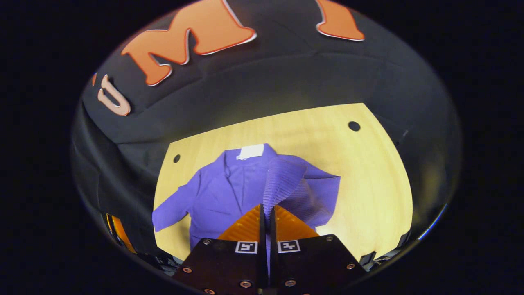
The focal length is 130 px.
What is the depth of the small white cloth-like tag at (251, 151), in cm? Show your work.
Real span ≈ 9.2 cm
Edge pixels: (239, 154), (263, 149)
Span in pixels = √((263 − 239)² + (154 − 149)²) = 25 px
Depth = focal length × real span / span in pixels = 130 × 9.2 / 25 = 47.8 cm
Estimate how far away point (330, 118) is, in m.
0.479
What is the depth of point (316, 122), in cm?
48.8
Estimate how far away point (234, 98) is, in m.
0.421
